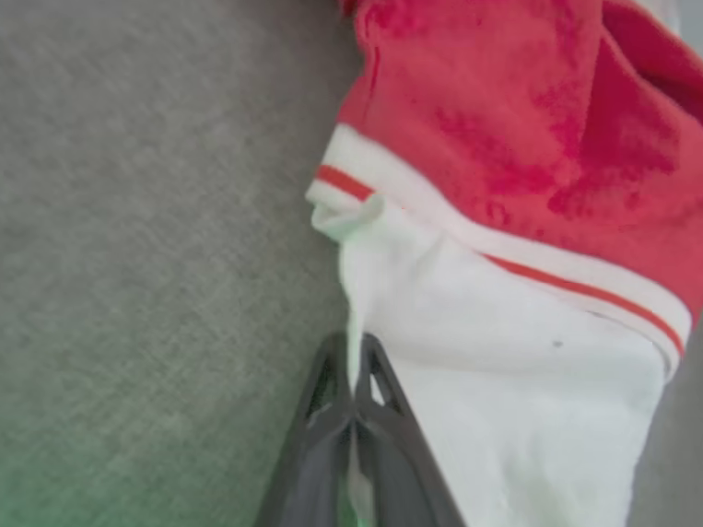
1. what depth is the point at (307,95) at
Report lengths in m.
Somewhere near 0.121 m.
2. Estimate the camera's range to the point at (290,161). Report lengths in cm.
Maybe 11.3 cm.
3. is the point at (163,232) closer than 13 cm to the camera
Yes.
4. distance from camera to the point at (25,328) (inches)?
The depth is 3.0 in.
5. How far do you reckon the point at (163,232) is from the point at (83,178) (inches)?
approx 0.7 in
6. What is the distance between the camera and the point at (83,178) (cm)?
About 8.8 cm from the camera.
